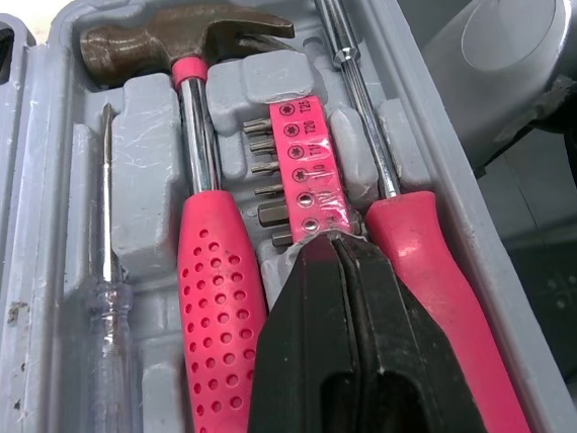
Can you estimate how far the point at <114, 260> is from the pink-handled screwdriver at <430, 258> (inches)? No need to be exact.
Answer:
3
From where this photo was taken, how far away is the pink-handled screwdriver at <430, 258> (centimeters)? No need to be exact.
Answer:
10
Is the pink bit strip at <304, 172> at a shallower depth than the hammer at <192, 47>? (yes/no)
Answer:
yes
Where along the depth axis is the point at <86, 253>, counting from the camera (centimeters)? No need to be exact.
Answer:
11
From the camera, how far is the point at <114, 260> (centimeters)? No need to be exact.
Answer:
11
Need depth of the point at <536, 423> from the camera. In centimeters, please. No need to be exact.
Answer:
9
